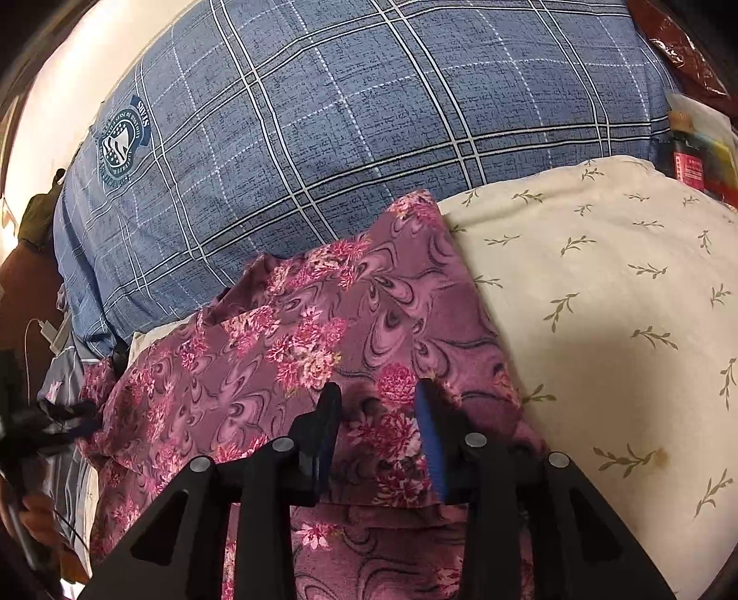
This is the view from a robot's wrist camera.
When you look at this picture and think about how far things are from the camera, which would you say is nearer, the blue plaid quilt located at <345, 116> or the cream leaf-print sheet located at <600, 286>?
the cream leaf-print sheet
Depth-wise, the point at <328, 407> or the purple-pink floral garment located at <322, 333>: which comes first?
the point at <328, 407>
How far does the camera sit from the point at <334, 494>?
approximately 9.5 cm
How far does the blue plaid quilt located at <345, 116> sit from the point at <568, 107>?
approximately 20.1 cm
does the camera sit more than 20 cm from the point at <587, 389>
no
